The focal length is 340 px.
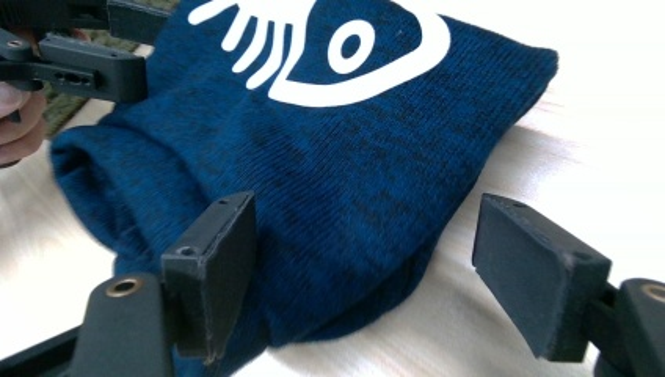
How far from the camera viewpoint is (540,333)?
0.229 ft

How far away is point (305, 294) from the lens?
94mm

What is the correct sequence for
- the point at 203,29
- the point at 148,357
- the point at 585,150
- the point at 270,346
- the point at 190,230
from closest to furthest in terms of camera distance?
1. the point at 148,357
2. the point at 190,230
3. the point at 270,346
4. the point at 585,150
5. the point at 203,29

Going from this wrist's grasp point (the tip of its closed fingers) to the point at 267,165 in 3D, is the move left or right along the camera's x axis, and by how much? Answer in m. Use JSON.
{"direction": "left", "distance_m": 0.029}

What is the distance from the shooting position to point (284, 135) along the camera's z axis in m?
0.132

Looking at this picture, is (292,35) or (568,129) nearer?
(568,129)

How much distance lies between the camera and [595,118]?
0.131 meters

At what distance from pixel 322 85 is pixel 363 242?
71 mm

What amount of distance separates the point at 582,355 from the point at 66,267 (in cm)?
26.1

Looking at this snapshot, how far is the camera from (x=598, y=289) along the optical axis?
0.063 metres

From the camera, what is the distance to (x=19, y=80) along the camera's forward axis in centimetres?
15.4

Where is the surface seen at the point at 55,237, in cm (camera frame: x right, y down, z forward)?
(-18.8, 3.4, 23.1)

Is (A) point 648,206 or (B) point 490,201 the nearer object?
(B) point 490,201

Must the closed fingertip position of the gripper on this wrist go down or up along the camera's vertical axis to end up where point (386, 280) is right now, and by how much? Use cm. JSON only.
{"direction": "down", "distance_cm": 2.1}

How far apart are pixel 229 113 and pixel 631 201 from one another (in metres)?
0.155

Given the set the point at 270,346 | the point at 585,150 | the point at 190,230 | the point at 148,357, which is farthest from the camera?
the point at 585,150

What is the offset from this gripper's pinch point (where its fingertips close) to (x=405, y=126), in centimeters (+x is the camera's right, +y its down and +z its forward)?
(1.6, -2.8, 0.4)

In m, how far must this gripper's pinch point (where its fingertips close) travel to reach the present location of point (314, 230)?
0.017

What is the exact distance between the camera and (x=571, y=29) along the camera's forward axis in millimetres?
151

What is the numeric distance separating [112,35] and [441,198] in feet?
0.769

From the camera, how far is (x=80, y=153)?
0.542ft

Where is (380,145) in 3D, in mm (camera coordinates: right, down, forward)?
(17, -15, 118)

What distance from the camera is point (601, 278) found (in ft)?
0.205

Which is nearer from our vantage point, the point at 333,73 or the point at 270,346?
the point at 270,346

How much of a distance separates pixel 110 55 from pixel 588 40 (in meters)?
0.214

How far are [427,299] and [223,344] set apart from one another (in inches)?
3.13

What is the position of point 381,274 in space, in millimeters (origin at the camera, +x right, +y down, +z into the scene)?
(13, 23, 91)
